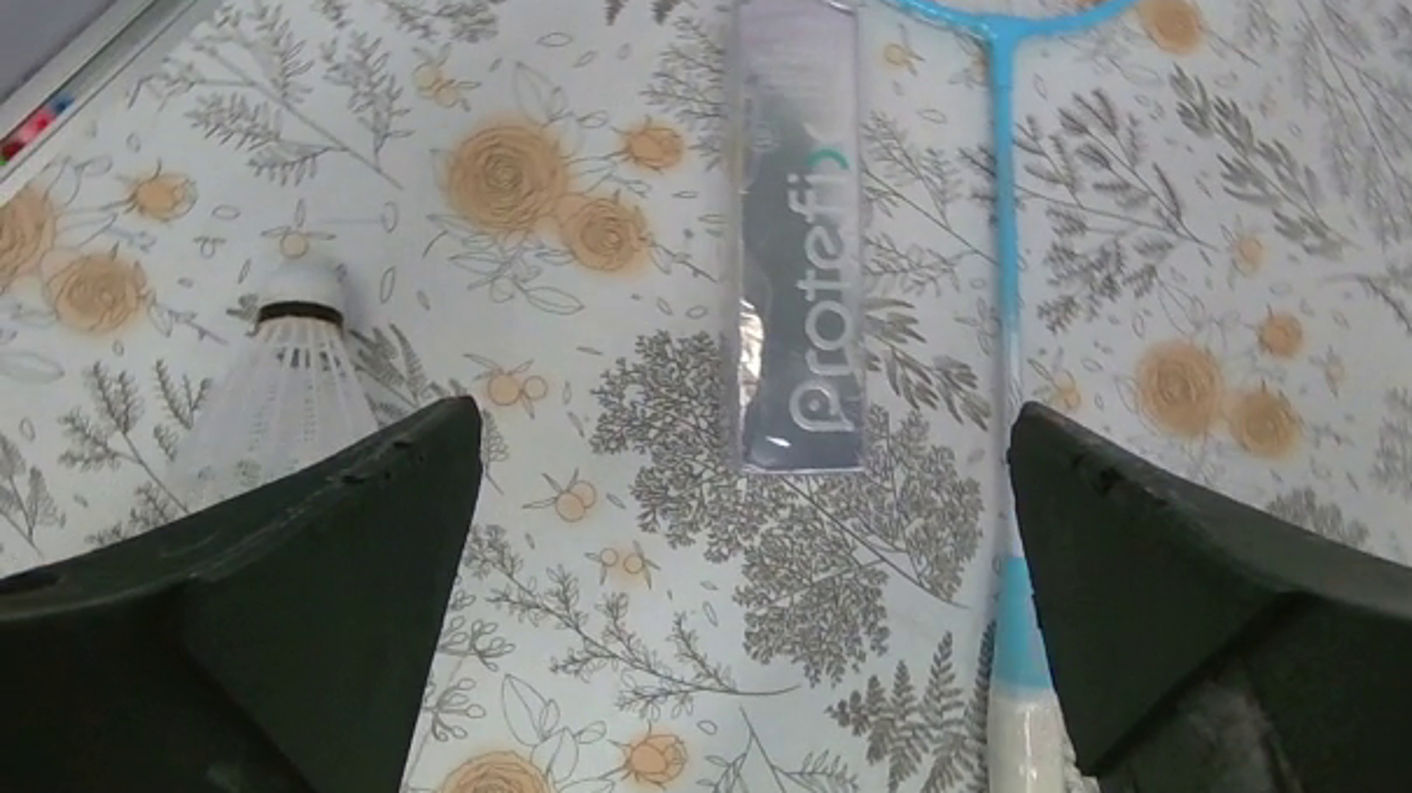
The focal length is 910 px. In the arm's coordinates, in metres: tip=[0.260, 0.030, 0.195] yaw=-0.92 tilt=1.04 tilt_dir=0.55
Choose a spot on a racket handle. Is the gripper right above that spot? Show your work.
Racket handle: pixel (1023, 721)
Where the gripper would land: (648, 440)
Gap right in the image ≈ 0.132 m
Gap up in the image ≈ -0.096 m
Image right, in the arm's axes = (cos(yaw), sin(yaw)) = (cos(-0.92), sin(-0.92)) = (0.606, -0.796)
Image up, in the arm's axes = (-sin(yaw), cos(yaw)) = (0.796, 0.606)
Move = gap right * image right + gap up * image up = 0.132 * (0.606, -0.796) + (-0.096) * (0.796, 0.606) = (0.004, -0.163) m
Target = tip + move = (0.260, 0.030) + (0.004, -0.163) = (0.264, -0.133) m
Length of the move = sqrt(0.004^2 + (-0.163)^2) = 0.163 m
Lined up (within 0.02 m)? 0.163 >= 0.02, so no
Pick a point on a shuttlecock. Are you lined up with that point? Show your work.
Shuttlecock: pixel (288, 406)
Where the gripper would land: (648, 440)
Gap right in the image ≈ -0.115 m
Gap up in the image ≈ 0.007 m
Image right, in the arm's axes = (cos(yaw), sin(yaw)) = (cos(-0.92), sin(-0.92)) = (0.606, -0.796)
Image up, in the arm's axes = (-sin(yaw), cos(yaw)) = (0.796, 0.606)
Move = gap right * image right + gap up * image up = -0.115 * (0.606, -0.796) + 0.007 * (0.796, 0.606) = (-0.064, 0.096) m
Target = tip + move = (0.260, 0.030) + (-0.064, 0.096) = (0.196, 0.126) m
Length of the move = sqrt((-0.064)^2 + 0.096^2) = 0.115 m
Lined up (within 0.02 m)? 0.115 >= 0.02, so no
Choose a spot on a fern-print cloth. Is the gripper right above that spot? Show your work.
Fern-print cloth: pixel (458, 92)
Where the gripper would land: (648, 440)
Gap right in the image ≈ -0.075 m
Gap up in the image ≈ 0.126 m
Image right, in the arm's axes = (cos(yaw), sin(yaw)) = (cos(-0.92), sin(-0.92)) = (0.606, -0.796)
Image up, in the arm's axes = (-sin(yaw), cos(yaw)) = (0.796, 0.606)
Move = gap right * image right + gap up * image up = -0.075 * (0.606, -0.796) + 0.126 * (0.796, 0.606) = (0.055, 0.136) m
Target = tip + move = (0.260, 0.030) + (0.055, 0.136) = (0.315, 0.166) m
Length of the move = sqrt(0.055^2 + 0.136^2) = 0.147 m
Lined up (within 0.02 m)? 0.147 >= 0.02, so no
